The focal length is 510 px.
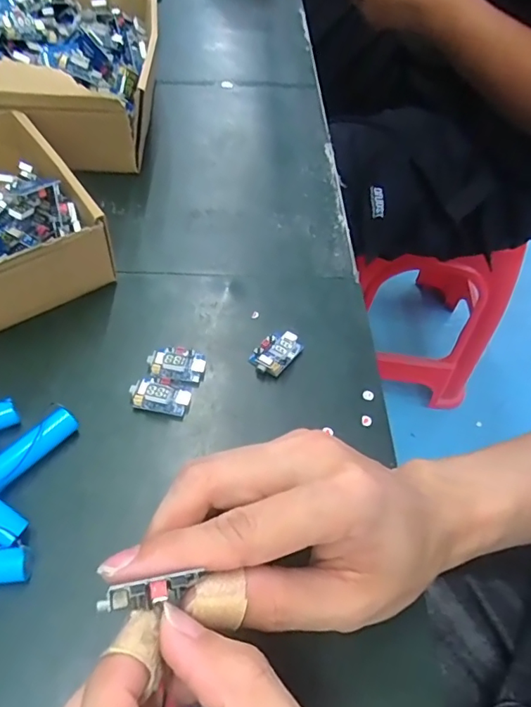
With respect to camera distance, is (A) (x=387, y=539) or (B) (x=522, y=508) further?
(B) (x=522, y=508)

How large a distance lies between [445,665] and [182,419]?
0.28 m

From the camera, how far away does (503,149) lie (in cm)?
64.4

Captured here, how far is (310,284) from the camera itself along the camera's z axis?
0.34 metres

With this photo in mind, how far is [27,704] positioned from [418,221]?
0.64 m

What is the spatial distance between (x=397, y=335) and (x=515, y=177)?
2.207 ft

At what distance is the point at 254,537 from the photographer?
15.9cm

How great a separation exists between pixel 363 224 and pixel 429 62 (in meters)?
0.23

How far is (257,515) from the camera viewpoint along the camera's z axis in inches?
6.45

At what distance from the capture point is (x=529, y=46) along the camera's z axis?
548 mm

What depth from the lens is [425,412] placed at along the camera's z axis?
3.858ft

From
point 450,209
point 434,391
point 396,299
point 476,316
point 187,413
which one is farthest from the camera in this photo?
point 396,299

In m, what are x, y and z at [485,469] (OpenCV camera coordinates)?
(0.107, 0.057, 0.253)

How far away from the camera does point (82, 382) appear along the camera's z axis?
0.28m

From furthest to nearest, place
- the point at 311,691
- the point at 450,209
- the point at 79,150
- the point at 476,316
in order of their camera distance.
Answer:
the point at 476,316 → the point at 450,209 → the point at 79,150 → the point at 311,691

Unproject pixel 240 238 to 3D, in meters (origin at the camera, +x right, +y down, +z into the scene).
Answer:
(-0.019, -0.083, 0.367)

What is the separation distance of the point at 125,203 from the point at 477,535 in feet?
1.05

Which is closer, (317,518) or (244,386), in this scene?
(317,518)

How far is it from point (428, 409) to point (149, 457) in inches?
39.98

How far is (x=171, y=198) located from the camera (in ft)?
1.28

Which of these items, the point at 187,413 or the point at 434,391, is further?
the point at 434,391

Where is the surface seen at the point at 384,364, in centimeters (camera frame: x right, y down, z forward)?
(25.3, 2.4, 110.0)

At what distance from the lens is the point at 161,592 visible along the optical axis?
150 millimetres
